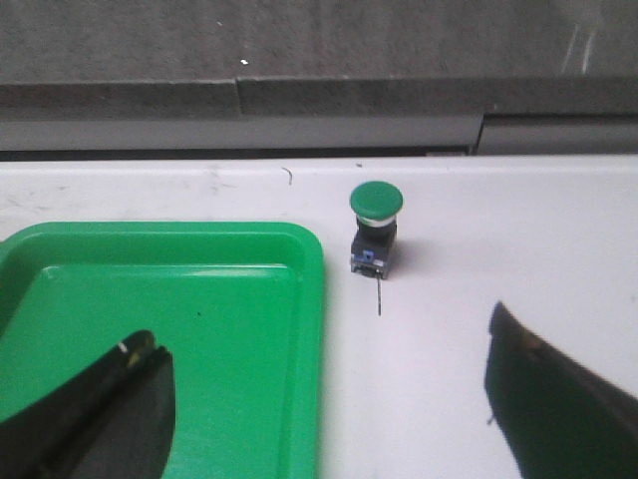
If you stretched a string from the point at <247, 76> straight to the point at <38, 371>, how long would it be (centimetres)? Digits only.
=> 28.4
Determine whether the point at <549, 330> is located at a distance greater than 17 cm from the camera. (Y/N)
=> Y
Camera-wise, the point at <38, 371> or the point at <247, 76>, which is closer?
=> point at <38, 371>
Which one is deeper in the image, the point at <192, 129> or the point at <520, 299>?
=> point at <192, 129>
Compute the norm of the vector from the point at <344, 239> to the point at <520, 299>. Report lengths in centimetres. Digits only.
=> 14.6
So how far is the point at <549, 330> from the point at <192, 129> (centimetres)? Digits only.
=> 36.2
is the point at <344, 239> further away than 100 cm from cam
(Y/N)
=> N
